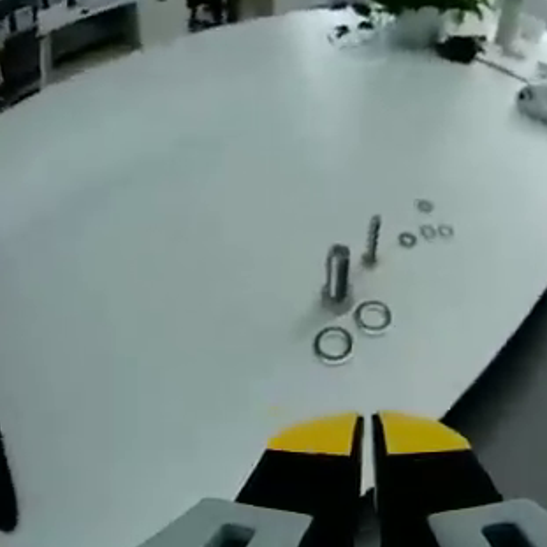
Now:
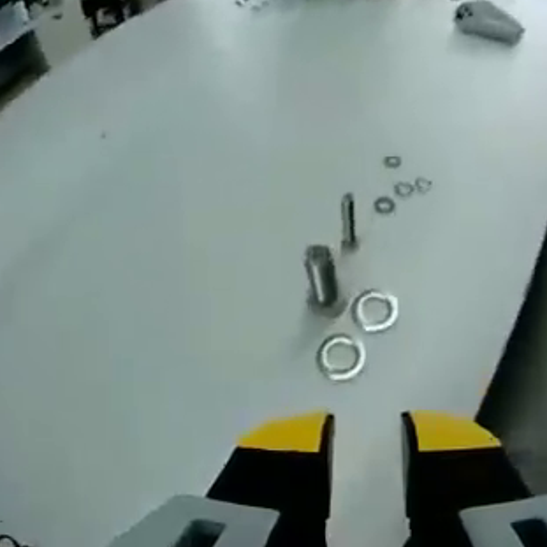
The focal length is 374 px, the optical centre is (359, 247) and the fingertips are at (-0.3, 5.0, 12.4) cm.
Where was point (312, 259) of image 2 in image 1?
[333, 256]
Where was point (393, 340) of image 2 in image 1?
[382, 344]
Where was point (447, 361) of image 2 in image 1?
[424, 375]
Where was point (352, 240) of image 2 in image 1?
[372, 257]
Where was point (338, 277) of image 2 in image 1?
[351, 281]
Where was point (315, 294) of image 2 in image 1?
[329, 289]
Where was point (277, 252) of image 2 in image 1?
[302, 251]
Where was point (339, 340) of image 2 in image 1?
[337, 333]
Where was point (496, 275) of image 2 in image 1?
[486, 317]
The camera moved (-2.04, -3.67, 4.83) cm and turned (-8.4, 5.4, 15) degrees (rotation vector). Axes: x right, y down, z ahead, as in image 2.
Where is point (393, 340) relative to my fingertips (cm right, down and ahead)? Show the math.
Match in image 1: (382, 344)
Lens distortion: small
Without the rotation = (382, 344) rotated by (8.4, -5.4, -15) degrees = (364, 283)
Disparity in y = 283 - 340 = -57 px
Pixels from centre = 283 - 247 = 36 px
Depth = (focal length * move down - pixels from centre * move ahead) / disparity = (374 * (-3.67) - 36 * 4.83) / (-57) = (-1372.58 - 173.88) / (-57) = -1546.46 / (-57) = 27.1 cm
Right of the camera = (x - centre x) * depth / focal length = (393 - 359) * 27.1 / 374 = 2.5 cm
Down from the camera = (y - centre y) * depth / focal length = (340 - 247) * 27.1 / 374 = 6.7 cm
Offset = (right, down, depth) - fingertips = (2.5, 6.7, 27.1) - (-0.3, 5.0, 12.4) = (2.8, 1.7, 14.7) cm
Is that point where the fingertips would close? no
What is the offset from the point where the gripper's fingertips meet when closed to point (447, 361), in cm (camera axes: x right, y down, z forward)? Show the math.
Match in image 1: (424, 375)
Lens distortion: small
Without the rotation = (424, 375) rotated by (8.4, -5.4, -15) degrees = (409, 300)
Disparity in y = 300 - 361 = -61 px
Pixels from centre = 300 - 247 = 53 px
Depth = (focal length * move down - pixels from centre * move ahead) / disparity = (374 * (-3.67) - 53 * 4.83) / (-61) = (-1372.58 - 255.99) / (-61) = -1628.57 / (-61) = 26.7 cm
Right of the camera ≈ 6.6 cm
Down from the camera ≈ 8.6 cm
Offset = (right, down, depth) - fingertips = (6.6, 8.6, 26.7) - (-0.3, 5.0, 12.4) = (6.9, 3.6, 14.3) cm
Is that point where the fingertips would close? no
